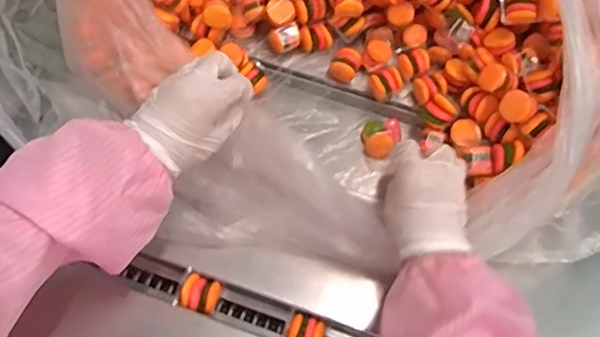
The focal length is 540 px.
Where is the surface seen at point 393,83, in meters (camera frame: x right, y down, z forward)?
(0.100, -0.091, 0.566)

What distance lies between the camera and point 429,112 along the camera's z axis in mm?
561

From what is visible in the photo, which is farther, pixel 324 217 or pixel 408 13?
pixel 408 13

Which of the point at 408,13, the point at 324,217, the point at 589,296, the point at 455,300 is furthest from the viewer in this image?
the point at 589,296

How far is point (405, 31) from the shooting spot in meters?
0.585

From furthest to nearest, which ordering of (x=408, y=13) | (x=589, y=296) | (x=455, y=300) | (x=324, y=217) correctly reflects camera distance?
(x=589, y=296), (x=408, y=13), (x=324, y=217), (x=455, y=300)

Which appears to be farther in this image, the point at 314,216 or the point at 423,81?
the point at 423,81

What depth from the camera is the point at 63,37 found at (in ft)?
1.711

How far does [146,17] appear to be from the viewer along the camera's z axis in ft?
1.602

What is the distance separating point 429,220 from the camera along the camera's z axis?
43.9 centimetres

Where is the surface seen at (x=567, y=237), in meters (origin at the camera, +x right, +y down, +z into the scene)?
(0.265, 0.067, 0.535)

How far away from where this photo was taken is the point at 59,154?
41.0 centimetres

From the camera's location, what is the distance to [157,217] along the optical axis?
440 millimetres

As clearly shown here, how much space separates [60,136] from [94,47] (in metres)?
0.143

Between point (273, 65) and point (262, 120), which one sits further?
point (273, 65)

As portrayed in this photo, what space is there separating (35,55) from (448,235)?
16.77 inches

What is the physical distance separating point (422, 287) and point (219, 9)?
0.343 metres

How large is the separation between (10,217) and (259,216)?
0.698 feet

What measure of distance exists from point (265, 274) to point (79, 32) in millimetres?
296

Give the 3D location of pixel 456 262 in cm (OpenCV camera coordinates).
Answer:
(12.0, 7.1, 41.6)

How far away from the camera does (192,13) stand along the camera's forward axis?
58.9cm

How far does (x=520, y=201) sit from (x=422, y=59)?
191 mm

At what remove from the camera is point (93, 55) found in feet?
1.735
